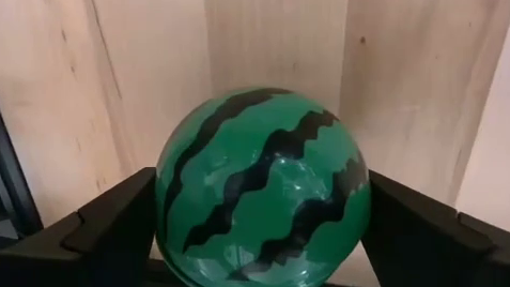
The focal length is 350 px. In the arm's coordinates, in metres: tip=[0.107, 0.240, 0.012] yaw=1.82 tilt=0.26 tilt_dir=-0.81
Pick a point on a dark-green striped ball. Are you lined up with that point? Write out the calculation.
Dark-green striped ball: pixel (261, 196)
Where the gripper would land: (262, 182)
Offset right in the picture ≈ 0.003 m
Offset up in the picture ≈ 0.018 m (measured in the arm's xy plane; from this camera angle, the point appears below the landing spot)
Picture right, in the arm's axes = (cos(yaw), sin(yaw)) = (cos(1.82), sin(1.82)) = (-0.247, 0.969)
Picture up, in the arm's axes = (-sin(yaw), cos(yaw)) = (-0.969, -0.247)
Move = offset right × picture right + offset up × picture up = 0.003 × (-0.247, 0.969) + 0.018 × (-0.969, -0.247) = (-0.018, -0.002) m
New position = tip + move = (0.107, 0.240) + (-0.018, -0.002) = (0.089, 0.238) m
Distance to move = √((-0.018)² + (-0.002)²) = 0.018 m
Lined up (within 0.02 m)? 0.018 < 0.02, so yes
